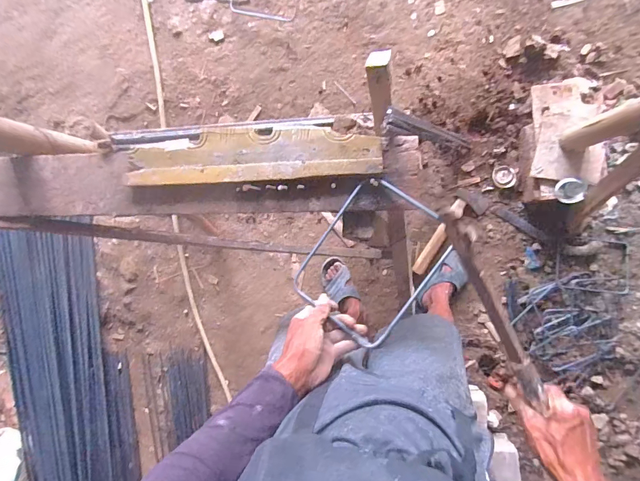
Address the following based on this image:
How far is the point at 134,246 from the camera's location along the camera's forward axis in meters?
1.54

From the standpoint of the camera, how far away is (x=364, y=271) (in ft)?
4.51

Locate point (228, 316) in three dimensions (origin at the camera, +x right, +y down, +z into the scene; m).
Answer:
(-0.396, 0.327, 1.553)

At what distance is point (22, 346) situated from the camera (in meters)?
1.77

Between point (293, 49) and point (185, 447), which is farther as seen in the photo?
point (293, 49)

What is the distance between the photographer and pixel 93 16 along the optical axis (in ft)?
4.66

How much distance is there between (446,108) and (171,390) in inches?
67.89

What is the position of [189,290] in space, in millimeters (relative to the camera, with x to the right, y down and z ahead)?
(-569, 218, 1568)

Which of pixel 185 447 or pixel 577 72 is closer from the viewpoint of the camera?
pixel 185 447

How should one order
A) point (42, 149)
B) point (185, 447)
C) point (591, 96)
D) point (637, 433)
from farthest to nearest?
1. point (637, 433)
2. point (591, 96)
3. point (42, 149)
4. point (185, 447)

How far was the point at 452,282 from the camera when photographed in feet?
4.51

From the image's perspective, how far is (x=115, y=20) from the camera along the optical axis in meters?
1.41

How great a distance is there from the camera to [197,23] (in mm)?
1372

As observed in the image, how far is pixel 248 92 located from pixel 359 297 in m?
0.90

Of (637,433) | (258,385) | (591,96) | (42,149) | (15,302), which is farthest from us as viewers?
(15,302)

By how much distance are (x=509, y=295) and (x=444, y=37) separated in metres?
0.97

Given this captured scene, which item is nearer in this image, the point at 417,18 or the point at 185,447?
the point at 185,447

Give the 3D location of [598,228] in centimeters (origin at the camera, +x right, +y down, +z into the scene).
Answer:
(99.2, -4.4, 127.7)

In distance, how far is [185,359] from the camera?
1627 mm

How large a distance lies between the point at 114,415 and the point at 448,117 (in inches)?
86.12

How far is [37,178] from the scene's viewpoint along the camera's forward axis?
2.344ft

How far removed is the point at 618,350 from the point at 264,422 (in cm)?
151.9

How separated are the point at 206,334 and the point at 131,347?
523 millimetres
